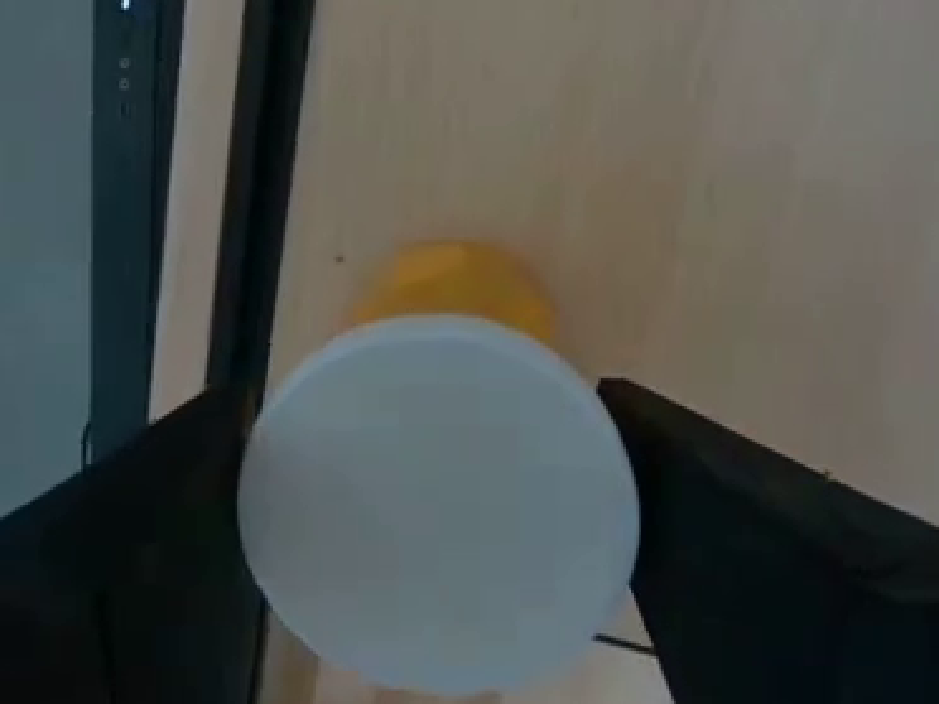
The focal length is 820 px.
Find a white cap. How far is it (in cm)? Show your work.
Position in the image: (440, 498)
Edges: (241, 504), (637, 504)
Size in the image = 637 - 241 = 396 px
Actual size ≈ 4.2 cm
Distance = focal length · actual size / size in the image = 820 · 4.2 / 396 = 8.7 cm
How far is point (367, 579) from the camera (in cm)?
9.0
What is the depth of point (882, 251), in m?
0.133
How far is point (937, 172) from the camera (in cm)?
12.9
